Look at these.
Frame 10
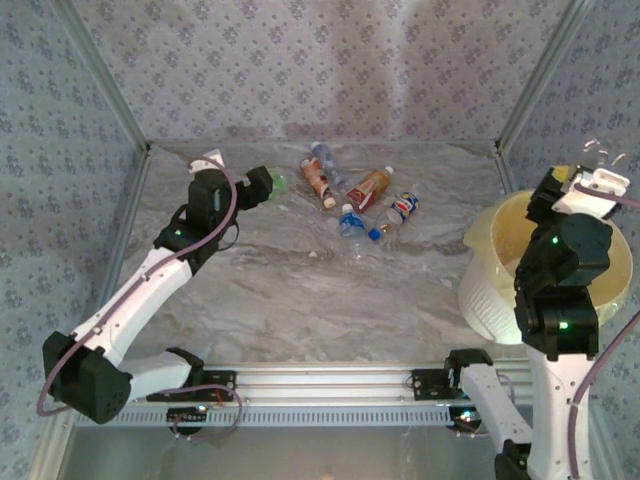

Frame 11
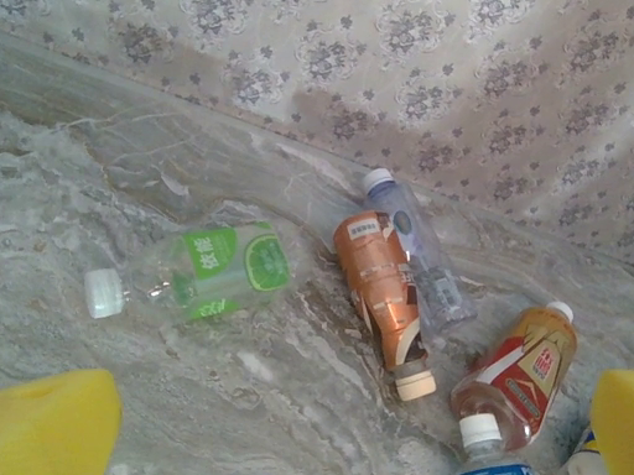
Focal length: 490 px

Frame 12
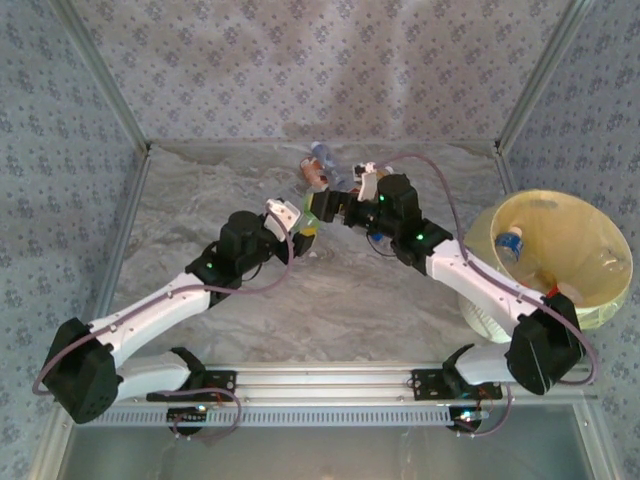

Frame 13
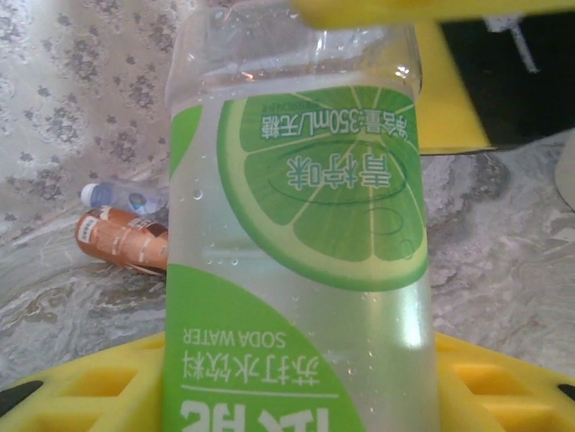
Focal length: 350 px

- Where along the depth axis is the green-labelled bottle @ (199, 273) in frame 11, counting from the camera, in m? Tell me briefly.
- The depth is 0.350 m.
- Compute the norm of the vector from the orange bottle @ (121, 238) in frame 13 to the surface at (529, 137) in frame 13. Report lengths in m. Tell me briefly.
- 0.357 m or so.
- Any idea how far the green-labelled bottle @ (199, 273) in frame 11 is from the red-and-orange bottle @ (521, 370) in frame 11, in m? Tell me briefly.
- About 0.277 m, straight-line.
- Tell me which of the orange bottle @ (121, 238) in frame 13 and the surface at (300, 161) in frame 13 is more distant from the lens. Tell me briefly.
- The orange bottle @ (121, 238) in frame 13 is further away.
